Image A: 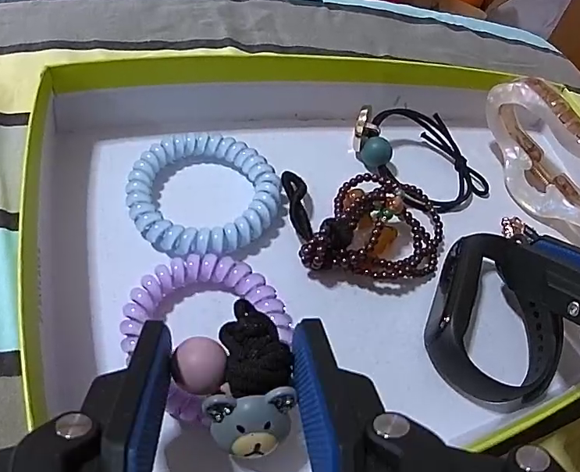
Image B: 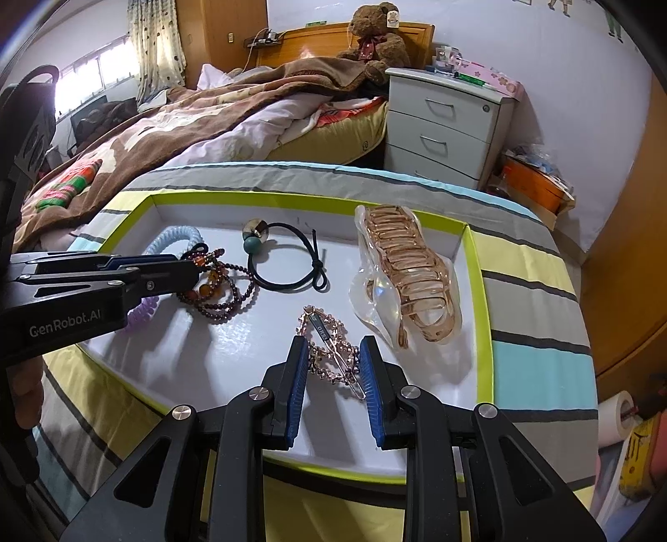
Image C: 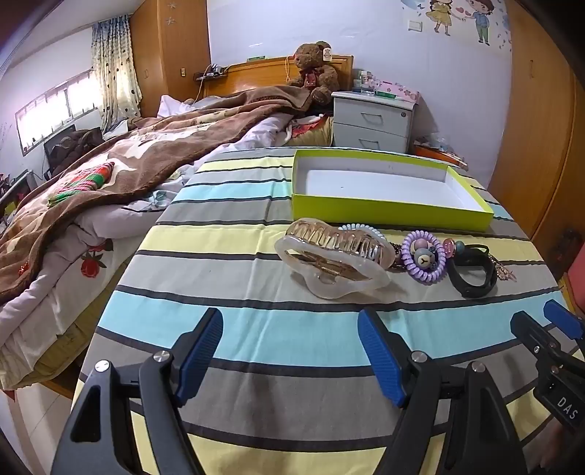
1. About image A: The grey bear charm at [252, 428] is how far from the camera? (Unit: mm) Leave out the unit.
110
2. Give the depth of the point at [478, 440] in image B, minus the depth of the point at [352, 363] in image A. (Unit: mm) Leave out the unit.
-96
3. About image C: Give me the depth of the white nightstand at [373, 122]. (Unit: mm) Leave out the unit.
888
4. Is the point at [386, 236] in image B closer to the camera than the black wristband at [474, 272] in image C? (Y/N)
Y.
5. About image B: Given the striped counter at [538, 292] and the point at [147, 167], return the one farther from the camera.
point at [147, 167]
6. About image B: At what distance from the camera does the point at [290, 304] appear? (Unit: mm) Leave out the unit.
152
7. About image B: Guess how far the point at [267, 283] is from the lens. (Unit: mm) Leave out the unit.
157
